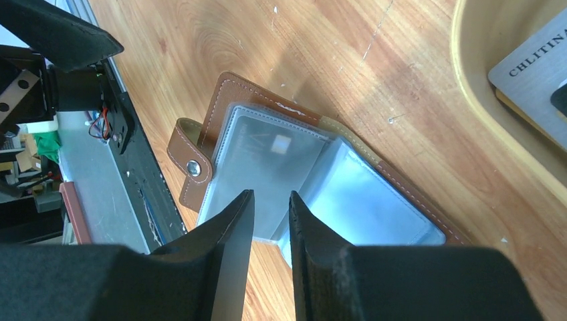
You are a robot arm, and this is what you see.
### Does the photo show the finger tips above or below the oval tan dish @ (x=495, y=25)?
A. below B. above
A. below

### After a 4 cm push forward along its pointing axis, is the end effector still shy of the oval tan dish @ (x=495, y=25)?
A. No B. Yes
A. No

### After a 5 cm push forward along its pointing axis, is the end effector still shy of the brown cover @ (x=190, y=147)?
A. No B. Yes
A. No

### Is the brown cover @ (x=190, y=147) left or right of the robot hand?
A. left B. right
A. left

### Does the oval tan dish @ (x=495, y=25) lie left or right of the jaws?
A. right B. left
A. right

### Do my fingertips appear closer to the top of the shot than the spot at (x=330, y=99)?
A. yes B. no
B. no

